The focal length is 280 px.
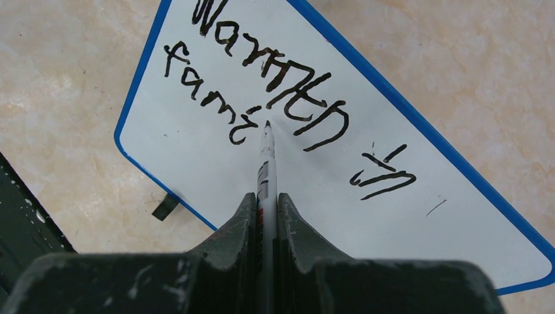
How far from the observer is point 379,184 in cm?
18.3

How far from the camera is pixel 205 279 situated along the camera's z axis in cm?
3.3

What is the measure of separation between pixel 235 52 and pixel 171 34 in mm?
45

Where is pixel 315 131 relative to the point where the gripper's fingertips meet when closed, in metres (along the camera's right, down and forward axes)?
(0.028, -0.038, 0.030)

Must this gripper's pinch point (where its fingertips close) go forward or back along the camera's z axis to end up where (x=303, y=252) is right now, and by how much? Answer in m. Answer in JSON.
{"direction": "back", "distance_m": 0.078}

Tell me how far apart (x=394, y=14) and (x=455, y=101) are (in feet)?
0.44

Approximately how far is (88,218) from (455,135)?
44.0 centimetres

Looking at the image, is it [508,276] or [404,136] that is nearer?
[404,136]

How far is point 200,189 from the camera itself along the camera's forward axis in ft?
0.82

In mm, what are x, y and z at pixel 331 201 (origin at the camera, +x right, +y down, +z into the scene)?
(39, 31, 206)

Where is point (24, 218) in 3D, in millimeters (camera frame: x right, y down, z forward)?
(-247, 58, 273)

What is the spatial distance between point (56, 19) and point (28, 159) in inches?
5.61

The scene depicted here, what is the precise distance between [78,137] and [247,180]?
0.19 m

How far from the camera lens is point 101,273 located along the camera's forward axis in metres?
0.03

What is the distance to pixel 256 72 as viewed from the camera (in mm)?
171

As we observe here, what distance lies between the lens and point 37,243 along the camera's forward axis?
27.5 centimetres

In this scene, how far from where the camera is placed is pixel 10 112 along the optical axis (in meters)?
0.27

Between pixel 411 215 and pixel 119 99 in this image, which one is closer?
pixel 411 215

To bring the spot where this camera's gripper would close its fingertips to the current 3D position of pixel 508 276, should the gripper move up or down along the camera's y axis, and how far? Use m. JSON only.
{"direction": "down", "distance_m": 0.058}

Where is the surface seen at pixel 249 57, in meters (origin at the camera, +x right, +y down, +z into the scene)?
(-0.017, -0.060, 0.168)

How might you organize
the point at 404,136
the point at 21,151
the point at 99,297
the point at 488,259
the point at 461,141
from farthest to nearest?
1. the point at 461,141
2. the point at 21,151
3. the point at 488,259
4. the point at 404,136
5. the point at 99,297

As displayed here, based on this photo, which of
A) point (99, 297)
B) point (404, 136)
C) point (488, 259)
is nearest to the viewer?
point (99, 297)

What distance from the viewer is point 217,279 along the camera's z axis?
0.126 ft

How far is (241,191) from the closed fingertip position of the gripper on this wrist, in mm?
89

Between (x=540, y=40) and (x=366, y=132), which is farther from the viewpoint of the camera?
(x=540, y=40)

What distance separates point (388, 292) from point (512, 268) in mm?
215

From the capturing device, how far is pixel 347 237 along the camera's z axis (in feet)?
0.72
